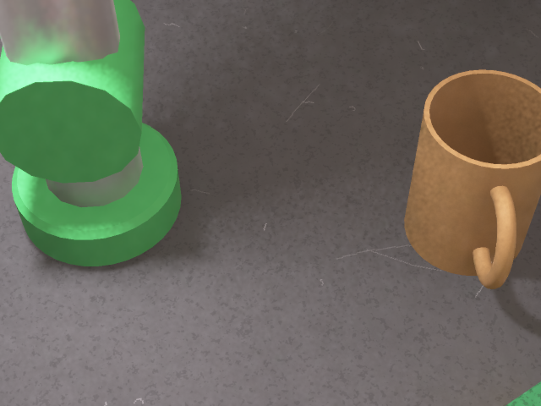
Operator: In this picture, how far from the camera is the mug at (474, 188) in inches? Number only.
Robot: 18.9
Operator: Is pixel (521, 231) more distant from the camera than 10 inches?
Robot: yes
Operator: Which is further into the scene, pixel (154, 113) or pixel (12, 151)?
Robot: pixel (154, 113)
Operator: Give me the direct distance from pixel (154, 113) to the mug at (474, 188). [inches] Number only.
Robot: 9.9
Operator: So which is further, pixel (209, 39) or pixel (423, 201)?
Robot: pixel (209, 39)
